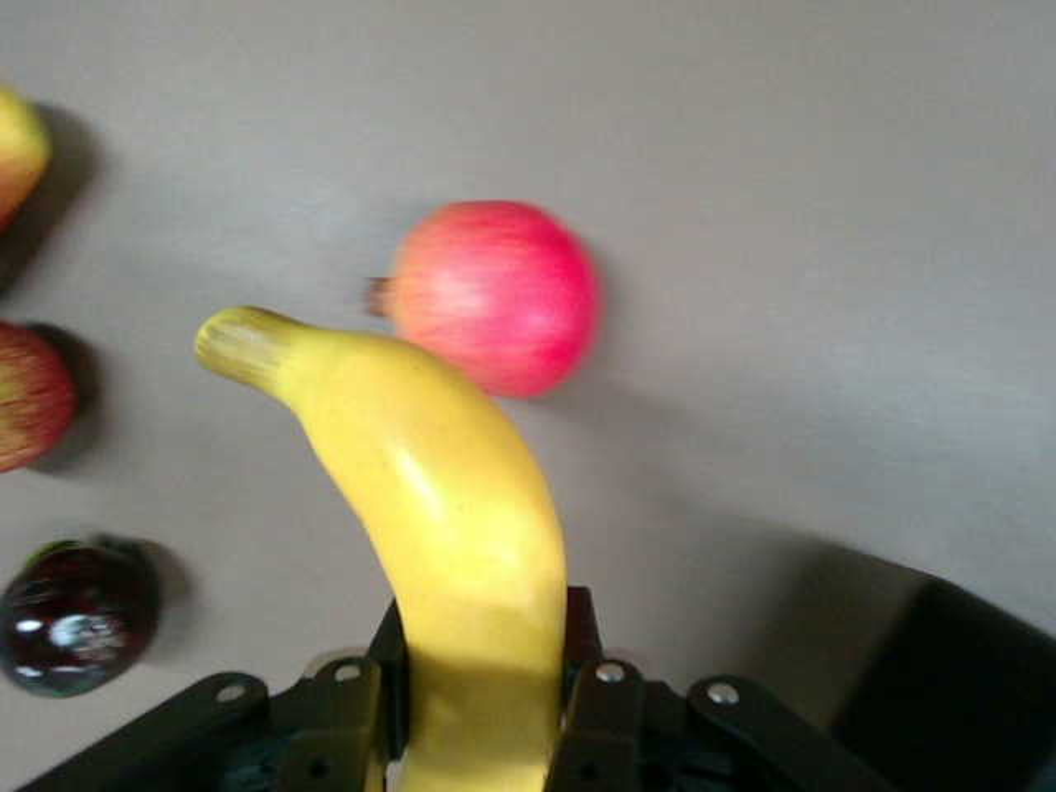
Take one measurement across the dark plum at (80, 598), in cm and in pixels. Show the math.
Actual span ≈ 6.2 cm
Endpoints: (80, 542), (80, 693)
Apparent span = 693 − 542 = 151 px
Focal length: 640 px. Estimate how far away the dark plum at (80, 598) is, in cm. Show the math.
Distance = focal length × actual span / apparent span = 640 × 6.2 / 151 = 26.3 cm
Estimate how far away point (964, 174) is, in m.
0.264
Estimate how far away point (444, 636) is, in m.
0.122
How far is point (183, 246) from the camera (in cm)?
28.2
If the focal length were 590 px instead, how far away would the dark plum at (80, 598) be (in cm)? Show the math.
Distance = focal length × actual span / apparent span = 590 × 6.2 / 151 = 24.2 cm
